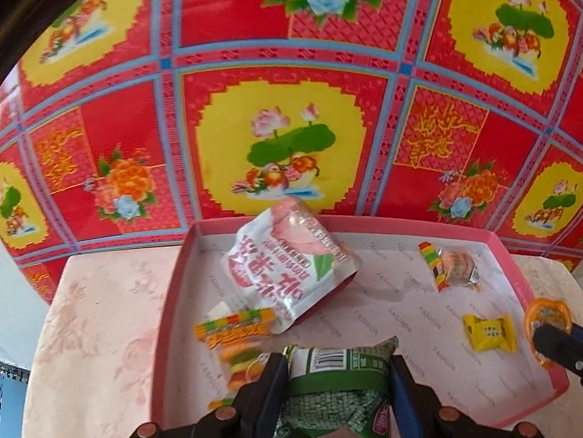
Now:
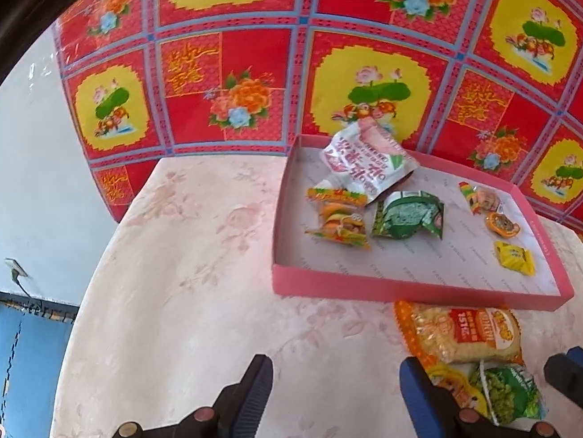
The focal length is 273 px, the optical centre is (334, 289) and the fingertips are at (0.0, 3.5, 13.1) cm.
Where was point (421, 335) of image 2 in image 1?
out of view
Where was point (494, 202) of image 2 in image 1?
[466, 268]
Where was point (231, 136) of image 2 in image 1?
[127, 229]
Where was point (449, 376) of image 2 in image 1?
out of view
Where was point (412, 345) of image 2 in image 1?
out of view
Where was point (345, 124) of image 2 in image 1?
[252, 197]
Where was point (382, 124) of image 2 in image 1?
[302, 190]
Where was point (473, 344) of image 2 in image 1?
out of view
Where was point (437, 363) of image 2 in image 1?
out of view
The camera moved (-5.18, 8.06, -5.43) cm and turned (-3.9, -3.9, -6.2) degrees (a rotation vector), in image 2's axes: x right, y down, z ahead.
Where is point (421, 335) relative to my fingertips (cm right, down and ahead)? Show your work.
Match in image 1: out of view, so can't triangulate
Depth ≈ 17.1 cm
Right of the camera ≈ 5.7 cm
Down from the camera ≈ 3.0 cm
From the fingertips = (right, down, depth) − fingertips = (5.7, 3.0, 17.1) − (0.0, 3.5, 13.1) = (5.7, -0.5, 4.0) cm
If I closed now, would that point be between the fingertips? no
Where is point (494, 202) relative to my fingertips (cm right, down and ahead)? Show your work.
Match in image 1: (466, 268)
Lens distortion: too large to triangulate
Depth ≈ 26.4 cm
Right of the camera ≈ 18.4 cm
Down from the camera ≈ -10.0 cm
From the fingertips = (right, down, depth) − fingertips = (18.4, -10.0, 26.4) − (0.0, 3.5, 13.1) = (18.4, -13.5, 13.3) cm
If I closed now, would that point be between the fingertips? no
